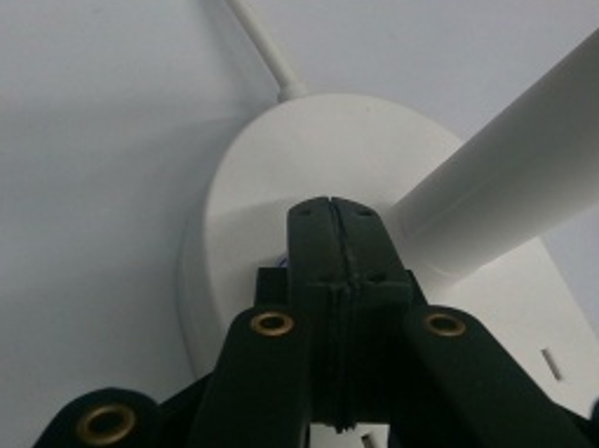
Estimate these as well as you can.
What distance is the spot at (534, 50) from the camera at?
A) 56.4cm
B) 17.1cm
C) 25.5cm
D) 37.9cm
C) 25.5cm
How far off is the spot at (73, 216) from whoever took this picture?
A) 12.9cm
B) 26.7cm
A) 12.9cm
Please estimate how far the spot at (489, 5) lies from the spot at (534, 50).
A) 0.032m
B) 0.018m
A) 0.032m
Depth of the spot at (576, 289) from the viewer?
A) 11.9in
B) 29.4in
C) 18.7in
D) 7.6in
D) 7.6in
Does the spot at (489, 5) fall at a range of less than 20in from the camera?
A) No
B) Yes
B) Yes
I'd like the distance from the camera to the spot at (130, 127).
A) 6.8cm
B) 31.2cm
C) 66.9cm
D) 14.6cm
D) 14.6cm
